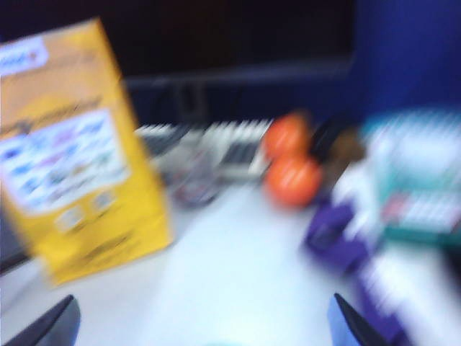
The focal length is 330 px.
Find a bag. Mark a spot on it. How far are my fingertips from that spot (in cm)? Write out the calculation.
Where the fingertips would meet: pixel (203, 299), depth ≈ 9.6 cm
Bag: pixel (72, 151), depth ≈ 34.6 cm
Forward = object depth - fingertip depth = 34.6 - 9.6 = 25.0 cm
Right of the fingertips ≈ -16.2 cm
Down from the fingertips ≈ -5.8 cm
Total distance = sqrt(forward^2 + right^2 + down^2) = sqrt(25.0^2 + (-16.2)^2 + (-5.8)^2) = 30.3 cm
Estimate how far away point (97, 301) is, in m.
0.389
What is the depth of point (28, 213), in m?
0.364
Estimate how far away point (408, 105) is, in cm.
61.2
